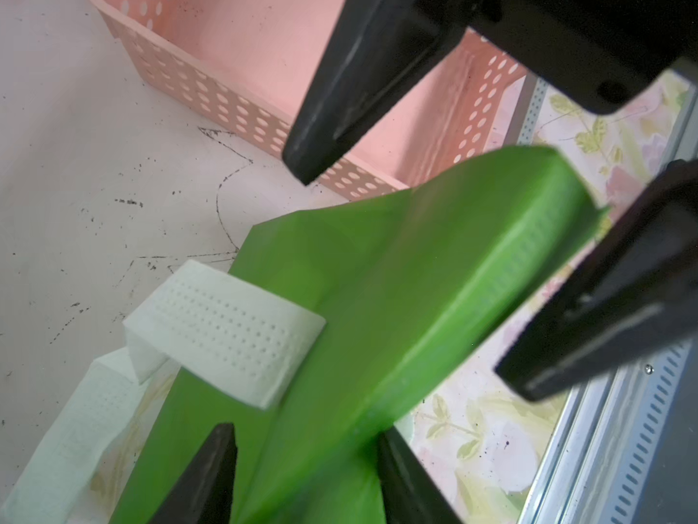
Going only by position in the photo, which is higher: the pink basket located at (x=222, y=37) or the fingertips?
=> The pink basket located at (x=222, y=37).
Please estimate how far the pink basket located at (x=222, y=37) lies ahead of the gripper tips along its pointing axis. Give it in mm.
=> 262
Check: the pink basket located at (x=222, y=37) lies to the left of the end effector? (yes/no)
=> Yes.
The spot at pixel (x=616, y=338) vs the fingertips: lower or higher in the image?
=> Higher.
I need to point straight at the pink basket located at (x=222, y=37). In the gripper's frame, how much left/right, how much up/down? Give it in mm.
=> 67 to the left, then 118 up
